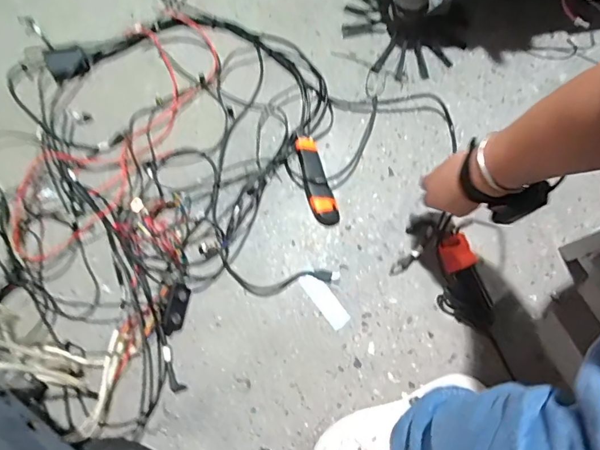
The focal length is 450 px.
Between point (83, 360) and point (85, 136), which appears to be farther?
point (85, 136)

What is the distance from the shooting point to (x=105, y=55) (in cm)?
80.3

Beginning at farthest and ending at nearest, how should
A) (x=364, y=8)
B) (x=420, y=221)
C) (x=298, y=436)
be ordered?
1. (x=364, y=8)
2. (x=420, y=221)
3. (x=298, y=436)

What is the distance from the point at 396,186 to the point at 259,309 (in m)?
0.295

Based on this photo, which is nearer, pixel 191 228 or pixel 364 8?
pixel 191 228

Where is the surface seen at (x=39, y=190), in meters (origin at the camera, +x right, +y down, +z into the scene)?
(-0.405, -0.054, 0.738)

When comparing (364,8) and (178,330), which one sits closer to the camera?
(178,330)

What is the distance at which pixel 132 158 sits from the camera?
752 mm

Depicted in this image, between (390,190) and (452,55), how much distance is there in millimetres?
274

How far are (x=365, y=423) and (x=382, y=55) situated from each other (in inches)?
23.25

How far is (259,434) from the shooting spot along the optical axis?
643 millimetres

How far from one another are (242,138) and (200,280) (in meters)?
0.243

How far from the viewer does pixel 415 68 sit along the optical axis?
77.7cm

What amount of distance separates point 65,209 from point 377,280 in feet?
1.638

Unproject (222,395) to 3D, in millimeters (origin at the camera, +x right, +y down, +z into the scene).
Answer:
(-110, 244, 659)

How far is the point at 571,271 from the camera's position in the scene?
2.224 ft

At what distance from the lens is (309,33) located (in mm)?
813

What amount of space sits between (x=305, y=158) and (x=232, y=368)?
0.339 meters

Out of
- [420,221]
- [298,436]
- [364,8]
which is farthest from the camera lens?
[364,8]

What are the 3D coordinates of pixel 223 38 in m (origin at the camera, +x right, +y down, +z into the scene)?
(-0.132, -0.327, 0.804)

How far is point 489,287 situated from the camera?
682mm

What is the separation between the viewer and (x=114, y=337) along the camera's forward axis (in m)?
0.665

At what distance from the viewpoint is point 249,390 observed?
659mm
